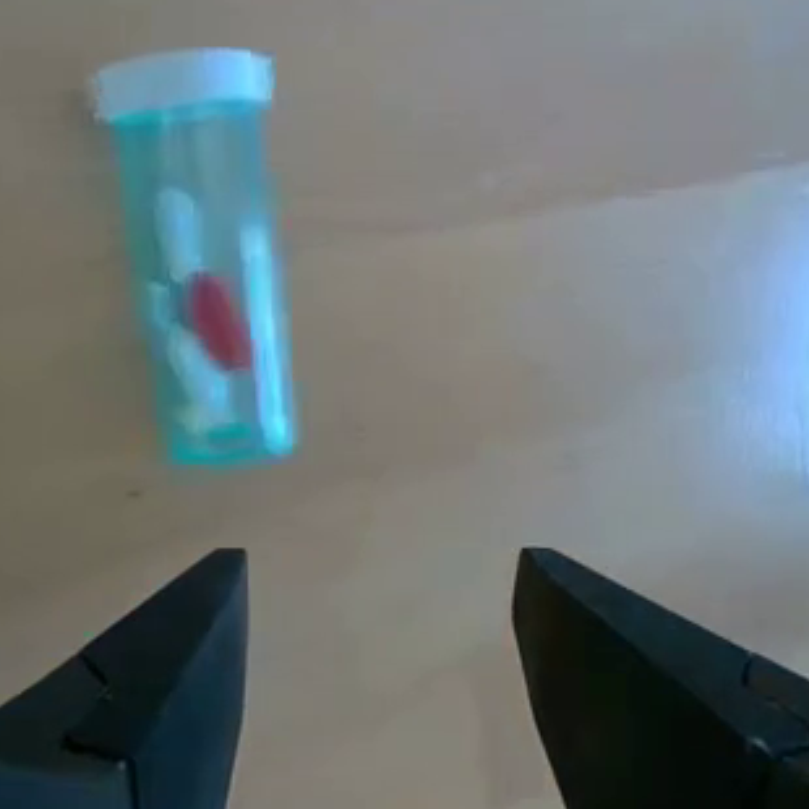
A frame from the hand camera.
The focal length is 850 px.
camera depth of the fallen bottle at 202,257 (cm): 15
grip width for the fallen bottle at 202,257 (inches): 1
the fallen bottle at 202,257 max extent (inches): 3
